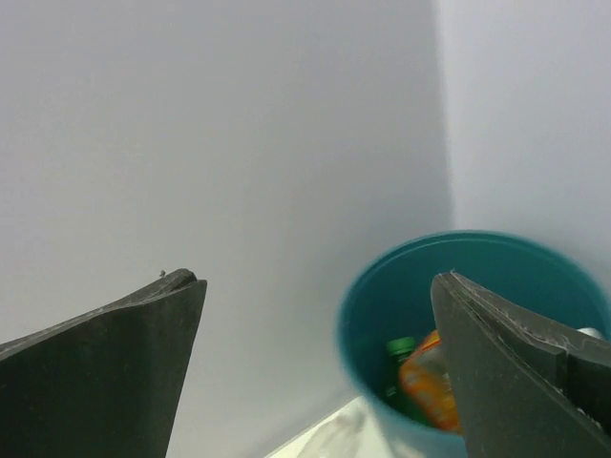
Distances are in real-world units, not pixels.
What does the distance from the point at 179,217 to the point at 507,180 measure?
0.368 meters

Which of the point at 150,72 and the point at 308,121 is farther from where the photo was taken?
the point at 308,121

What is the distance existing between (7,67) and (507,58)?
43.4cm

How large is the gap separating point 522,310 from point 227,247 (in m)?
0.376

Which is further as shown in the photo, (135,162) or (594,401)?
(135,162)

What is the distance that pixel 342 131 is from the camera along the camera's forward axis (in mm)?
451

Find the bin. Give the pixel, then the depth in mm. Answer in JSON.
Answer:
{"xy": [371, 315], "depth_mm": 447}

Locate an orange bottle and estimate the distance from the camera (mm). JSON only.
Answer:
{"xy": [424, 382], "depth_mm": 413}

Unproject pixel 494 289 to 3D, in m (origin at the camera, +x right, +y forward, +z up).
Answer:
(0.222, 0.475, -0.071)

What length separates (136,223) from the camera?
0.400 meters

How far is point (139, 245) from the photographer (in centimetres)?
41.0

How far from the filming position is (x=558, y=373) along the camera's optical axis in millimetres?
70

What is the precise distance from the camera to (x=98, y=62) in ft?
1.109

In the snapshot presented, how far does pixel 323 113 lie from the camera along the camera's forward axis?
0.433 m

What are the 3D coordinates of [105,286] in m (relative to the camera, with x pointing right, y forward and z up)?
(-0.194, 0.411, -0.056)

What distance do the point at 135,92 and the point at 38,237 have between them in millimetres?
153

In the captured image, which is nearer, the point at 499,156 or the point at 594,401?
the point at 594,401

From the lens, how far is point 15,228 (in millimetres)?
361

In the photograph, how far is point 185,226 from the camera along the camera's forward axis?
0.421 m
